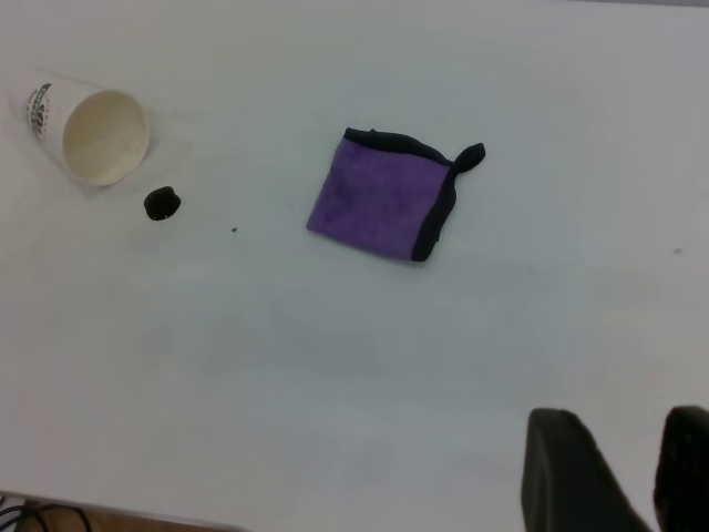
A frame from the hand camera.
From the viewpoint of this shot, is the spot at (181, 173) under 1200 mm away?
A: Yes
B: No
A
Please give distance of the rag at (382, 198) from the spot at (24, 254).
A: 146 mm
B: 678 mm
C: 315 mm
C
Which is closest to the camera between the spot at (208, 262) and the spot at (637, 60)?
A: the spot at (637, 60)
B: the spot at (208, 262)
B
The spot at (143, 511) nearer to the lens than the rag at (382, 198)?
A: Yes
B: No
A
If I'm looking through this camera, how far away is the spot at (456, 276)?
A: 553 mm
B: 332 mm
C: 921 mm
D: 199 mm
A
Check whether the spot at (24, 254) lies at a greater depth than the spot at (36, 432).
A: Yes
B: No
A
